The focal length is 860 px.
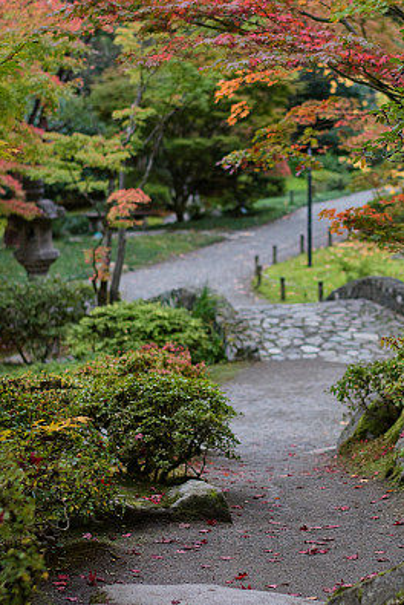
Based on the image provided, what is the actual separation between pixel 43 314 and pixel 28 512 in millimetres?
12090

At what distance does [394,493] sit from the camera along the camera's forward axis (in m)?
7.14

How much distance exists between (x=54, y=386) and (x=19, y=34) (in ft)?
15.3

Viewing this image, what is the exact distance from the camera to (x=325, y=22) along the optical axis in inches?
324

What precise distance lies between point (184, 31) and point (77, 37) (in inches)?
135

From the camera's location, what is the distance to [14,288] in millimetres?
15682

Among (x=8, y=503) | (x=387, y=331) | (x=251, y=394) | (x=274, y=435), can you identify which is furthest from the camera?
(x=387, y=331)

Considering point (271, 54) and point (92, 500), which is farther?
point (271, 54)

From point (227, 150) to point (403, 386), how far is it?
2049cm

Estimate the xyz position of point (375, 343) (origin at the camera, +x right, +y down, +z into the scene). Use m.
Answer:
(3.14, 0.75, 15.43)

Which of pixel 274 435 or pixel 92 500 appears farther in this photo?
pixel 274 435

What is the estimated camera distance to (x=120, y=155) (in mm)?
16233

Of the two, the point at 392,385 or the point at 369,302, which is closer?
the point at 392,385

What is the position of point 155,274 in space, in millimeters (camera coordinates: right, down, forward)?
(-1286, -774, 24413)

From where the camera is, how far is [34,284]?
16193 mm

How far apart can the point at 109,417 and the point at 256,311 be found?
406 inches

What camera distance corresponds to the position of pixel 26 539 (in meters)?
3.33

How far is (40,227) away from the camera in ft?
62.2

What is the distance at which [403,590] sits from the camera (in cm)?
383

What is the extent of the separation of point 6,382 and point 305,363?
855cm

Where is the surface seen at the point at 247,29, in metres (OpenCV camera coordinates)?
(0.45, -2.69, 8.52)

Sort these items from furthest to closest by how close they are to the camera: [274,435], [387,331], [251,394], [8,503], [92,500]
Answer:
[387,331] → [251,394] → [274,435] → [92,500] → [8,503]

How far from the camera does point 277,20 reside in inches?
319
